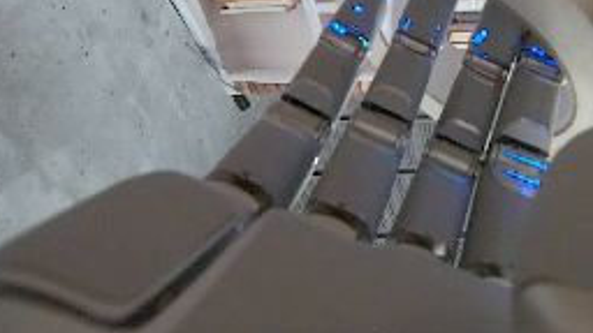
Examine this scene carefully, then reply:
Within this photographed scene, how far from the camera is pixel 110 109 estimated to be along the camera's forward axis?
3.074 ft

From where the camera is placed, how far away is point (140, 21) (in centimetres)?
99.9

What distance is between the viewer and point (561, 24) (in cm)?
11.7

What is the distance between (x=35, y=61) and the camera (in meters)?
0.791

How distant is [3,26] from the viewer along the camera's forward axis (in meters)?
0.741

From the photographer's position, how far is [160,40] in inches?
41.90

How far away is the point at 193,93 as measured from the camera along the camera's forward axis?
118.1 cm

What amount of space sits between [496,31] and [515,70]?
1.2 centimetres

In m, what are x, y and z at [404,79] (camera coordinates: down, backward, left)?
(-0.021, -0.129, -0.028)

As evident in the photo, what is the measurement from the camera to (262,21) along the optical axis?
2.606 feet

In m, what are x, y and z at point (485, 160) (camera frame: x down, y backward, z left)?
(-0.001, -0.120, -0.047)

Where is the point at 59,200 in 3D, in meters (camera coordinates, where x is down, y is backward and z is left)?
(0.039, -0.837, 0.309)

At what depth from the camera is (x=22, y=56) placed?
0.767m
